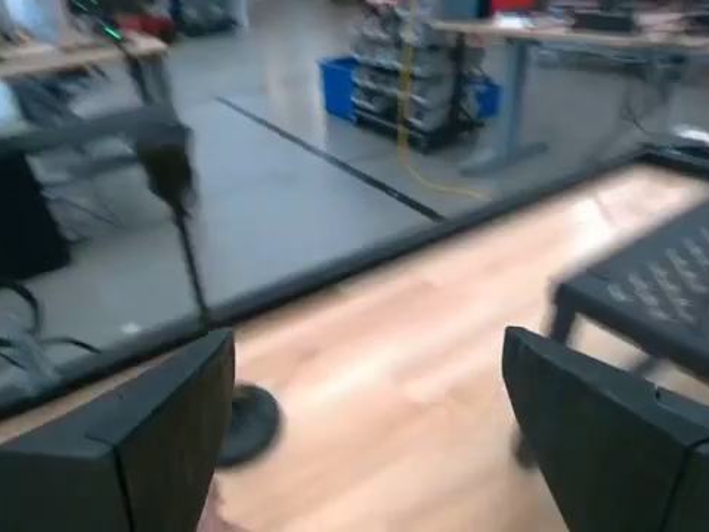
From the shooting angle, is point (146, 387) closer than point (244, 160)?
Yes

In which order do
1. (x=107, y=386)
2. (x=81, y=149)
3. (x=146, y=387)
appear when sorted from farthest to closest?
(x=81, y=149) → (x=107, y=386) → (x=146, y=387)

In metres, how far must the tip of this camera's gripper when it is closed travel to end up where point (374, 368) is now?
0.27

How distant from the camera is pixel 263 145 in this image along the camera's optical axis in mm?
3417

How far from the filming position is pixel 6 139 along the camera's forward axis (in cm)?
199.3

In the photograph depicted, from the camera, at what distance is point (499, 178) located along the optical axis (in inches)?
111.36

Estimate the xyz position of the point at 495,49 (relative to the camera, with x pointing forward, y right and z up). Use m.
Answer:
(3.376, 0.976, 1.504)

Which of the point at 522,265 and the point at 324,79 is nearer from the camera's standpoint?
the point at 522,265

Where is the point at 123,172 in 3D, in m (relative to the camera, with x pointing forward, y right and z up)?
(3.074, -1.525, 0.618)

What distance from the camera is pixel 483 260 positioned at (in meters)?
0.49

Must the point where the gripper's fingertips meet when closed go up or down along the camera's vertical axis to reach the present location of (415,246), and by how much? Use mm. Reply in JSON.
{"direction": "up", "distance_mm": 41}

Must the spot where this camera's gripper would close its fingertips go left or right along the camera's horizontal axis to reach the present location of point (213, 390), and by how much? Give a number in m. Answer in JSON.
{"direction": "left", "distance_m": 0.031}

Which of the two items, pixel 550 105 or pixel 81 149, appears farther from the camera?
pixel 550 105

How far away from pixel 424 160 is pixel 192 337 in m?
2.86

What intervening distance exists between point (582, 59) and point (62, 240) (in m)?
4.58

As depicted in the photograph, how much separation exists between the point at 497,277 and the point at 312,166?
2.71 metres

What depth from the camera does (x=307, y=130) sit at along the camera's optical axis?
12.012 ft

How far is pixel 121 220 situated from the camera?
2516mm

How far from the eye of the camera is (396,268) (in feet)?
1.58

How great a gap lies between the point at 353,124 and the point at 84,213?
2031mm

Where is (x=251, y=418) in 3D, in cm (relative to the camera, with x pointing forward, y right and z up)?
(32.2, -7.0, -10.4)

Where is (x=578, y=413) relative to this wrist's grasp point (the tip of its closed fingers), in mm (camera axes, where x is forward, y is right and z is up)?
(-28, 33, -4)

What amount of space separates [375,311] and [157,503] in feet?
1.19

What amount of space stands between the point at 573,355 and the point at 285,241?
2223 millimetres

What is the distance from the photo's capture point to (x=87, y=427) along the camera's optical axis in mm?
61

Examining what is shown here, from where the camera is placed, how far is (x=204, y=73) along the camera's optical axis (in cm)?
493.9

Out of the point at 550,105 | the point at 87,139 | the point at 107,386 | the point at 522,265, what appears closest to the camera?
the point at 107,386
